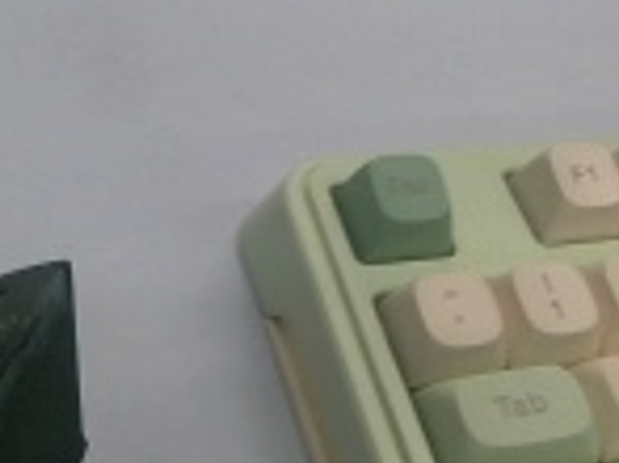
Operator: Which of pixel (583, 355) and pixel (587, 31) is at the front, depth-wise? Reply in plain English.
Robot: Pixel (583, 355) is closer.
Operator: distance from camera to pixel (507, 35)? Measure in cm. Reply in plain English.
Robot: 29.0 centimetres, roughly.
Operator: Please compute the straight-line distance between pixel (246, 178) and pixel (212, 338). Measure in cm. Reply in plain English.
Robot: Close to 5.1 centimetres.
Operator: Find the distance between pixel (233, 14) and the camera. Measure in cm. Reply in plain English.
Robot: It's 27.3 centimetres away.
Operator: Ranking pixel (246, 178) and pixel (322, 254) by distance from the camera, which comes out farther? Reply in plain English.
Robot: I'd go with pixel (246, 178).
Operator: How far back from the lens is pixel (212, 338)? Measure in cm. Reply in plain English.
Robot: 18.7 centimetres from the camera.
